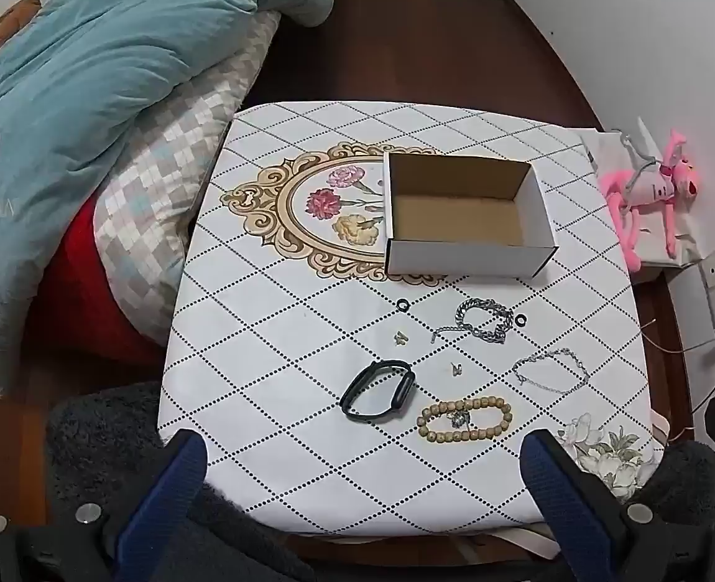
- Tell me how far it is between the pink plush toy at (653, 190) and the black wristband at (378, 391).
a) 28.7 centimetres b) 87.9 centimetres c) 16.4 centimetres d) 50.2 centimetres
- b
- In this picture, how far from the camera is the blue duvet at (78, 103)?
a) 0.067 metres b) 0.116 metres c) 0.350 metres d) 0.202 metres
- c
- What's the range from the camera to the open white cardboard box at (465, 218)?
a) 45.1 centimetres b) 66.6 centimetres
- a
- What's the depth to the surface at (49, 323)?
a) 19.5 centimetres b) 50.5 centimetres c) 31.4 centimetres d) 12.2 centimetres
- b
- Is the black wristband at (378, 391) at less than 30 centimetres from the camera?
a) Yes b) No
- b
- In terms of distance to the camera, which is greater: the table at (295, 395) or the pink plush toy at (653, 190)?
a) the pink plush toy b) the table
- a
